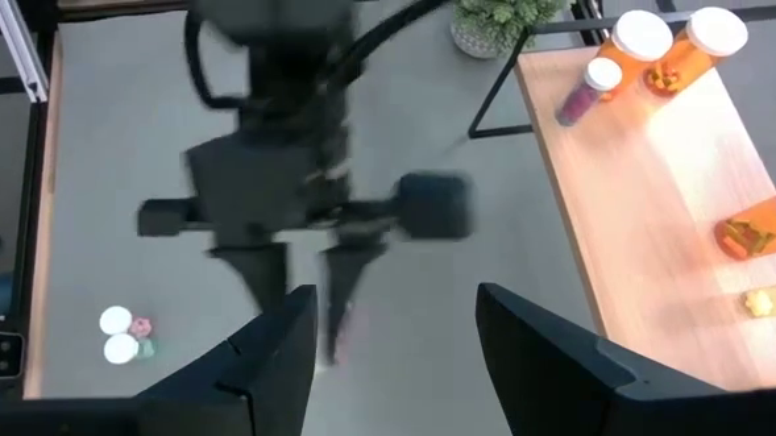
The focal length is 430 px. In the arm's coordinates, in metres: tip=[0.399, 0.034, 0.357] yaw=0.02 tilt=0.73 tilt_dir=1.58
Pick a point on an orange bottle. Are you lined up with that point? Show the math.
Orange bottle: pixel (639, 41)
Spot straight below the gripper: (374, 378)
Error right in the image: about 0.207 m
Error up in the image: about 0.242 m
Image right, in the arm's axes = (cos(yaw), sin(yaw)) = (cos(0.02), sin(0.02)) = (1.000, 0.020)
Image up, in the arm's axes = (-sin(yaw), cos(yaw)) = (-0.020, 1.000)
Move = error right * image right + error up * image up = 0.207 * (1.000, 0.020) + 0.242 * (-0.020, 1.000) = (0.202, 0.246) m
New position = tip + move = (0.399, 0.034) + (0.202, 0.246) = (0.601, 0.280) m
Distance to move = sqrt(0.202^2 + 0.246^2) = 0.318 m
Lined up (within 0.02 m)? 0.318 >= 0.02, so no
